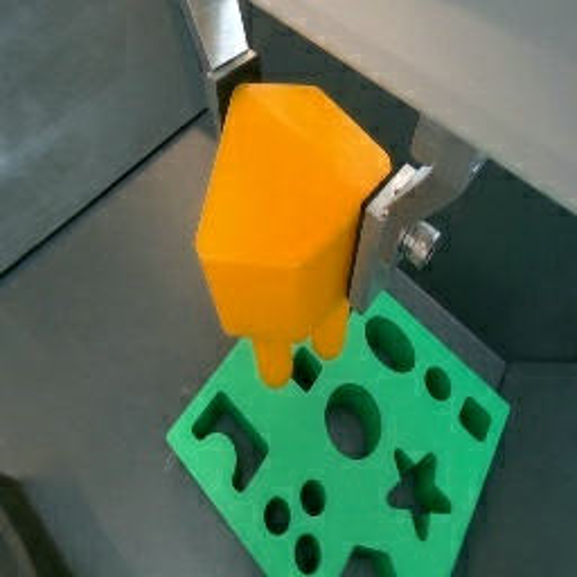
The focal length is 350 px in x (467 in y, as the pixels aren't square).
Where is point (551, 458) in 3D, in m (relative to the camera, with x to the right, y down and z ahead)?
(0.243, 0.115, 0.315)

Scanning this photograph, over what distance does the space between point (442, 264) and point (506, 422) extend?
5.58 inches

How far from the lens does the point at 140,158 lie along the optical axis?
1.613ft

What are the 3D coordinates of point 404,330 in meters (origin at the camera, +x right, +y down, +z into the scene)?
(0.126, 0.032, 0.362)

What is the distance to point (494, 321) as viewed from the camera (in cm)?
39.6

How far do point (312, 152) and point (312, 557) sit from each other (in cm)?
28.1

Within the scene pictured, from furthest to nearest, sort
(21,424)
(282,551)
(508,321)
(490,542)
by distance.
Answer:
1. (508,321)
2. (21,424)
3. (490,542)
4. (282,551)

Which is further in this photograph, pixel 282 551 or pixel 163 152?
pixel 163 152

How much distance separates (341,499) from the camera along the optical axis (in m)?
0.294

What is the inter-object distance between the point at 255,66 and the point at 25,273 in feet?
1.311

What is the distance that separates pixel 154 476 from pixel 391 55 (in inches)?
13.62

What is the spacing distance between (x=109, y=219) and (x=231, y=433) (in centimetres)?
26.5

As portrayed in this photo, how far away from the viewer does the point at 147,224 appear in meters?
0.453

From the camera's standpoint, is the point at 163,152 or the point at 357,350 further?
the point at 163,152

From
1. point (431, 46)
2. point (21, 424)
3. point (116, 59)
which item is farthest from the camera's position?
point (116, 59)

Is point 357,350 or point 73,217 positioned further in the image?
point 73,217

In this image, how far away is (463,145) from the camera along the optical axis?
87 millimetres

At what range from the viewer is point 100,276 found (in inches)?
16.46

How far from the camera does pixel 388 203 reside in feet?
0.354

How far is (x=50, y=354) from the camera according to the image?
0.376 meters

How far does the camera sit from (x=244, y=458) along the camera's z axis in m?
0.346

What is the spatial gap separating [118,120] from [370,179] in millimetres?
459

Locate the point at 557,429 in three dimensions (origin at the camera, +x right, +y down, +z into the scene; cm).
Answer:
(25.9, 9.9, 32.7)
